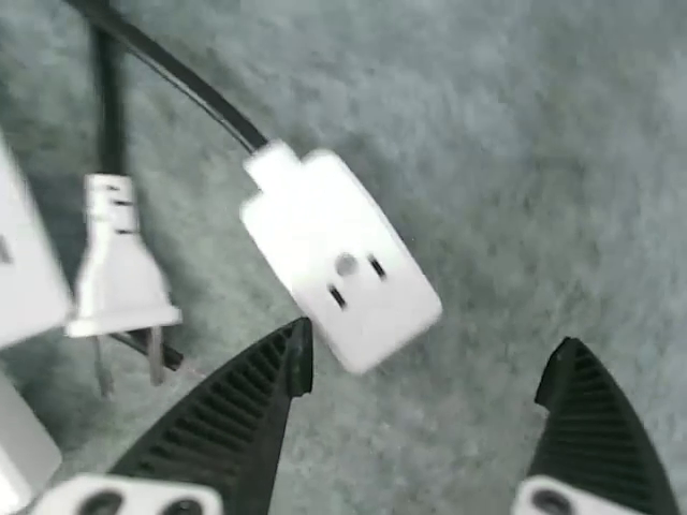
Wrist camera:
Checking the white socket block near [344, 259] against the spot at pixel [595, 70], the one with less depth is the white socket block near [344, 259].
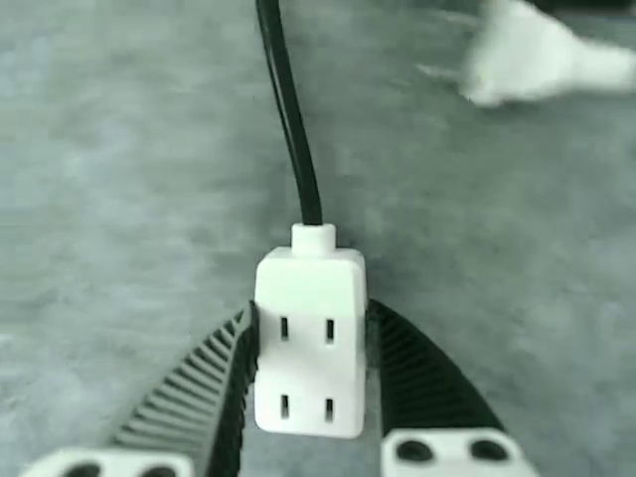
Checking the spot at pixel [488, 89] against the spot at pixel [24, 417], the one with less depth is the spot at pixel [488, 89].
